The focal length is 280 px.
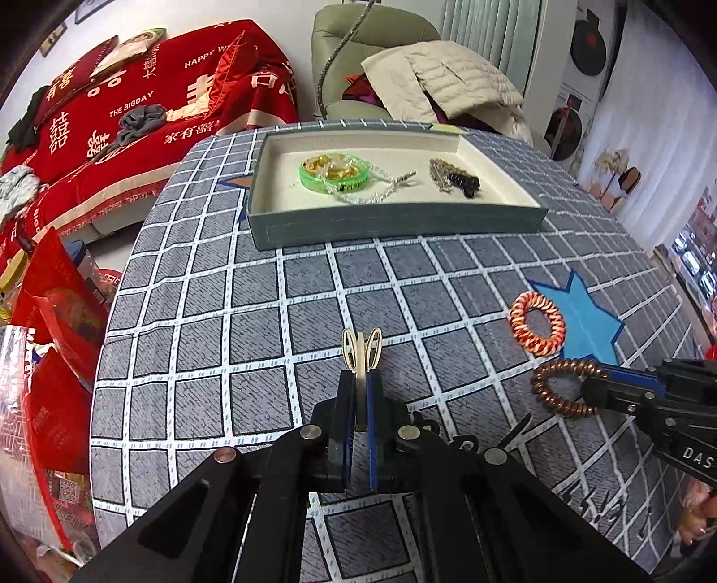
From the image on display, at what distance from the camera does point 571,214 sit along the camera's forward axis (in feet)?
1.019

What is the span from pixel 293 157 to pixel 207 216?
0.146 m

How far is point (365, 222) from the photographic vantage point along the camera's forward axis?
20.7 cm

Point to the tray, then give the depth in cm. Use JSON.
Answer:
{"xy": [395, 224], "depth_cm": 21.5}

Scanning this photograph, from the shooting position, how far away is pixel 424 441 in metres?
0.074

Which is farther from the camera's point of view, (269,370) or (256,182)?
(256,182)

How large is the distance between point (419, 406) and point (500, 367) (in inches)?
2.41

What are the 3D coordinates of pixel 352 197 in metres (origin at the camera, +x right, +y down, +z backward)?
(-0.009, -0.107, -0.255)

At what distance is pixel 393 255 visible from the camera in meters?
0.213

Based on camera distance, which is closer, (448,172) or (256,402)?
(256,402)

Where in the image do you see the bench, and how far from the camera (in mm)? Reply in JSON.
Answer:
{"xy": [202, 323], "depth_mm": 164}

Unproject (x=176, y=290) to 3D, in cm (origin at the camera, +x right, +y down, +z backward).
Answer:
(-14.3, -1.3, -17.9)

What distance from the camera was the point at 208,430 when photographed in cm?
12.4

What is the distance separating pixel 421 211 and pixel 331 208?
7.2cm

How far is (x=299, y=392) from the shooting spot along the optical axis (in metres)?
0.144

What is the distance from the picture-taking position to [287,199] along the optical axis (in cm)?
25.1

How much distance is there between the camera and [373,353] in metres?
0.147

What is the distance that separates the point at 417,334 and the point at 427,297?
33mm

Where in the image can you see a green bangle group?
(335, 173)

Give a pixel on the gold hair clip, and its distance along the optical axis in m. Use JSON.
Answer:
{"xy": [361, 349], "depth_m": 0.142}

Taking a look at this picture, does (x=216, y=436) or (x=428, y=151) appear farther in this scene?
(x=428, y=151)
